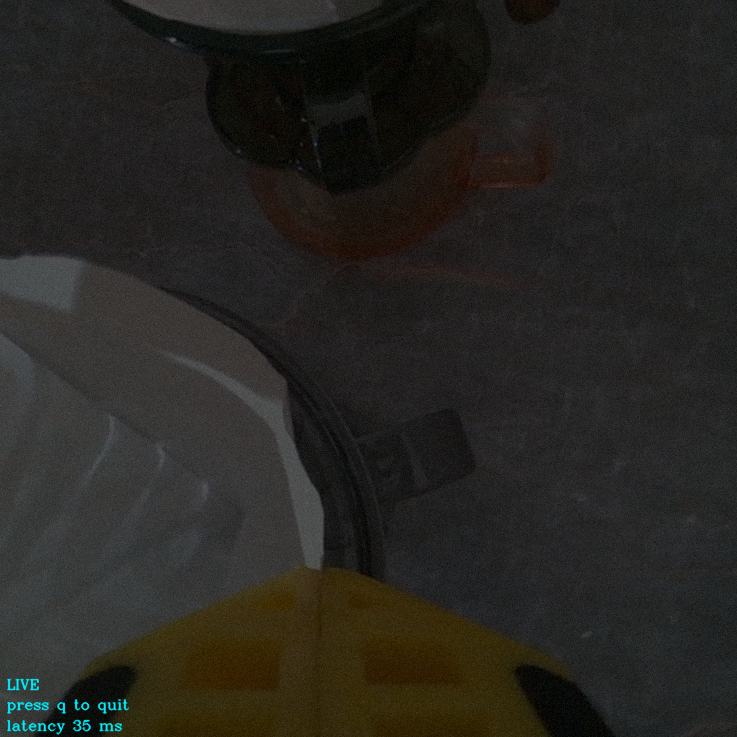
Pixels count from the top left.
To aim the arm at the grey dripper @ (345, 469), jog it 0.4 cm right and 0.7 cm up.
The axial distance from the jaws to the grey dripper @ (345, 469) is 2.5 cm.
